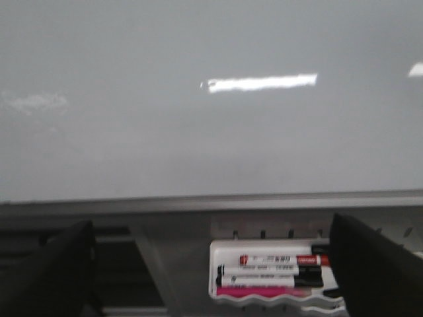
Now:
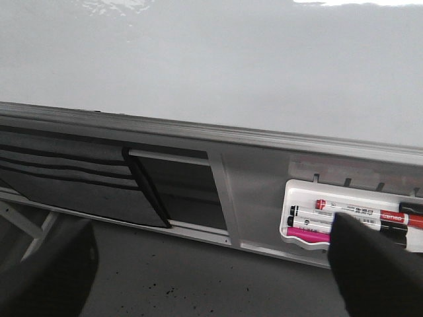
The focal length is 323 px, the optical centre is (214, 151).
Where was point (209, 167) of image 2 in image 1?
[134, 242]
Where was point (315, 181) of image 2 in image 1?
[235, 238]
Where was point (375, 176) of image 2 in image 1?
[285, 224]
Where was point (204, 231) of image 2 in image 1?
[142, 314]
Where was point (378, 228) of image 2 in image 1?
[297, 273]
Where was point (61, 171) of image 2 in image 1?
out of view
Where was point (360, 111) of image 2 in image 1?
[252, 169]
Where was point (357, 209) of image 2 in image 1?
[276, 259]
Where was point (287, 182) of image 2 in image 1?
[211, 244]
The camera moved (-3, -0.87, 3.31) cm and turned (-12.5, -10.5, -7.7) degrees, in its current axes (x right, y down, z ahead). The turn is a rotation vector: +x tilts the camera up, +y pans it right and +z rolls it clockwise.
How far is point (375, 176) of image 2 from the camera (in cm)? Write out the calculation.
In image 1: (285, 224)
Lens distortion: small
With the camera's turn undone = (285, 224) rotated by (12.5, 10.5, 7.7) degrees = (341, 167)
Shift in x = 341 - 375 = -34 px
Pixels from centre = 341 - 214 = 127 px
Depth = (focal length * move right - pixels from centre * move ahead) / shift = (323 * (-3) - 127 * 3.31) / (-34) = (-969 - 420.37) / (-34) = -1389.37 / (-34) = 40.9 cm
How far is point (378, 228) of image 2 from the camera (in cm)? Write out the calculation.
In image 1: (297, 273)
Lens distortion: small
With the camera's turn undone = (297, 273) rotated by (12.5, 10.5, 7.7) degrees = (344, 216)
Shift in x = 344 - 378 = -34 px
Pixels from centre = 344 - 214 = 130 px
Depth = (focal length * move right - pixels from centre * move ahead) / shift = (323 * (-3) - 130 * 3.31) / (-34) = (-969 - 430.3) / (-34) = -1399.3 / (-34) = 41.2 cm
